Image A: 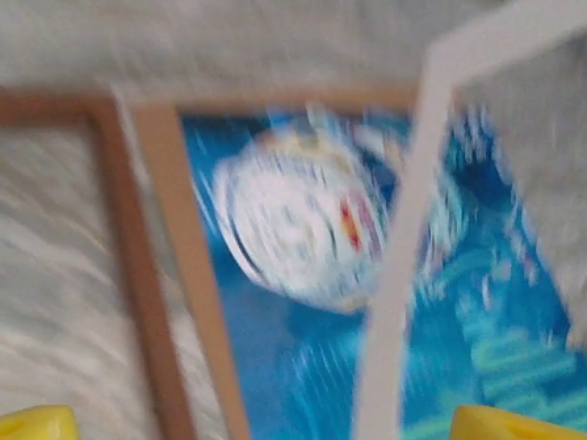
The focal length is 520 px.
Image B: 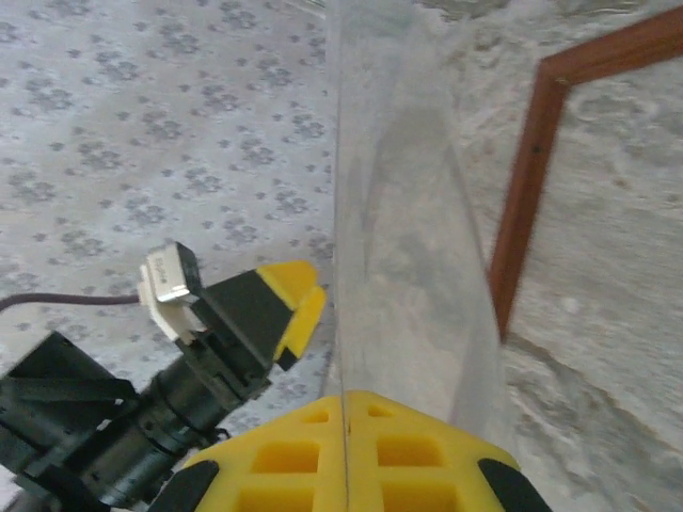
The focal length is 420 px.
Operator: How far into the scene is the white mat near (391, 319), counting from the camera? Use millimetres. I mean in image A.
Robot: 356 mm
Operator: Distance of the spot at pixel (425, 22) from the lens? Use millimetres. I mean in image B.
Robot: 535 mm
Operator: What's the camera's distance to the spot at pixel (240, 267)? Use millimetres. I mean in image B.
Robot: 612 mm
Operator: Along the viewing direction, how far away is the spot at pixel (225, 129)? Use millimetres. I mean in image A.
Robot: 359 mm
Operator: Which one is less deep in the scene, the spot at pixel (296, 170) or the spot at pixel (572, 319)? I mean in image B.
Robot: the spot at pixel (572, 319)
